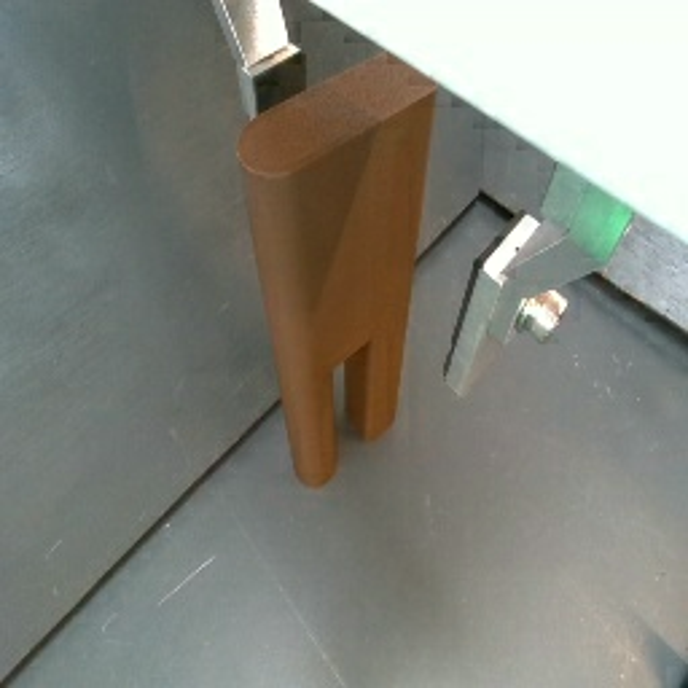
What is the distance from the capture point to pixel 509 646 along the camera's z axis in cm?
19.1

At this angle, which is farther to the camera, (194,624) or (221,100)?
(221,100)

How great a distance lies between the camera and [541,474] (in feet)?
0.75

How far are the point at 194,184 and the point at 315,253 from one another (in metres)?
0.12

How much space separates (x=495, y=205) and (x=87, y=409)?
0.956 feet

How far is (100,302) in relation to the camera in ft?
0.65

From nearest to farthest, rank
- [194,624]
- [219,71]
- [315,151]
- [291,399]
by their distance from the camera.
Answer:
[315,151] < [291,399] < [194,624] < [219,71]

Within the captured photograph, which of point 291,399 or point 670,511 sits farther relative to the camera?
point 670,511

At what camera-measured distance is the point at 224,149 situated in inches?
8.82

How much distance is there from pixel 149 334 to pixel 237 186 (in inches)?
2.96

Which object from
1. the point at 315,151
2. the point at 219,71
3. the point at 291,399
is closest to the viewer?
the point at 315,151

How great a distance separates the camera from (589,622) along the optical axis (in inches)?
7.67

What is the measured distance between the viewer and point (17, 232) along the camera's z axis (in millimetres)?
180

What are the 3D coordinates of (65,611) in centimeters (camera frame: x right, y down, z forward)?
(-12.6, 9.3, 19.5)

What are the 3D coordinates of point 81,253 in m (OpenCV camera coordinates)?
(-0.117, -0.032, 0.193)

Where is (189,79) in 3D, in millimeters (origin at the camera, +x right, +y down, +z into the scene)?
(-75, -103, 214)

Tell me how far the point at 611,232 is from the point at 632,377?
8.20 inches

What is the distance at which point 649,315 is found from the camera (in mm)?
272

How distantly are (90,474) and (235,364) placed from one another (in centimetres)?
8.0

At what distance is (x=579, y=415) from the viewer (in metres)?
0.24

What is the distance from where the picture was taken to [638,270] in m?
0.27

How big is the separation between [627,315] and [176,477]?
291 millimetres

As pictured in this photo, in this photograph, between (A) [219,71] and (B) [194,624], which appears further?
(A) [219,71]
